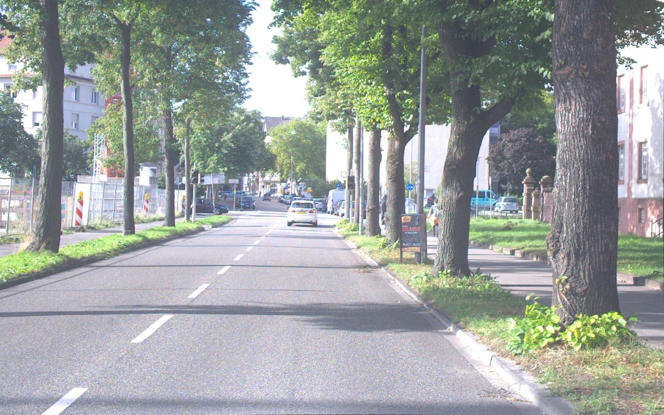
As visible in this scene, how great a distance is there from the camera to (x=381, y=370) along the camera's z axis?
11.0 m

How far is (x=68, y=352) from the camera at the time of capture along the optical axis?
1190cm

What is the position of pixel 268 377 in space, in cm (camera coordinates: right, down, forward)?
(-54, 152, 1038)

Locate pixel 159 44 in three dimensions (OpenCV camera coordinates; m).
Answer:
(-5.94, -5.49, 41.22)

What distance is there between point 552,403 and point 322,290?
12335 millimetres

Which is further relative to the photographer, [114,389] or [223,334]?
[223,334]

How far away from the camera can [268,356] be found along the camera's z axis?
11.7 meters

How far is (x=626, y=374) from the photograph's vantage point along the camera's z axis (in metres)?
9.74

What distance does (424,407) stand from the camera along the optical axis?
910 cm

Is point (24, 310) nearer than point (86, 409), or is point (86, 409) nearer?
point (86, 409)

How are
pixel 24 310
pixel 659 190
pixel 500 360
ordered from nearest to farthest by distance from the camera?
pixel 500 360 < pixel 24 310 < pixel 659 190

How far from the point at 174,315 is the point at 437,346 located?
4359 mm

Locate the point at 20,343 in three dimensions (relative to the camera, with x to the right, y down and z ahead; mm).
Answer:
(-3319, 1498, 12716)

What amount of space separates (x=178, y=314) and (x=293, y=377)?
5875mm

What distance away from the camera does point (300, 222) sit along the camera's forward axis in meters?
70.9

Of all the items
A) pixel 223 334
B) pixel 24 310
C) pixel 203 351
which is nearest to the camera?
pixel 203 351

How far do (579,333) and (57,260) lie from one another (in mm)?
17661

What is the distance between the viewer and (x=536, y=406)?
923 centimetres

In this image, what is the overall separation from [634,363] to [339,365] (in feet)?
9.13

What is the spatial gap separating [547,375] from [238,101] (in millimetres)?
45043

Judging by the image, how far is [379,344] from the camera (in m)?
13.1

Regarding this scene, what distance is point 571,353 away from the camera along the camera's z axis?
10.4 metres
